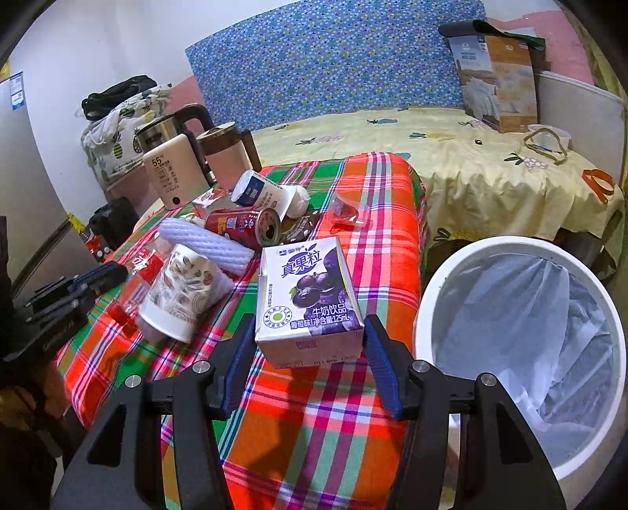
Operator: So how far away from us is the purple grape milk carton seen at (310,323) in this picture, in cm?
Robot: 11.0 cm.
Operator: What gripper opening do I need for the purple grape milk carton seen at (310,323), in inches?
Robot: 2.0 in.
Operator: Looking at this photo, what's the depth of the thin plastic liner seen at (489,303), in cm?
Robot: 21.3 cm.
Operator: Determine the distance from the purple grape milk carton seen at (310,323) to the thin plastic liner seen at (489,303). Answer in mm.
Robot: 231 mm.
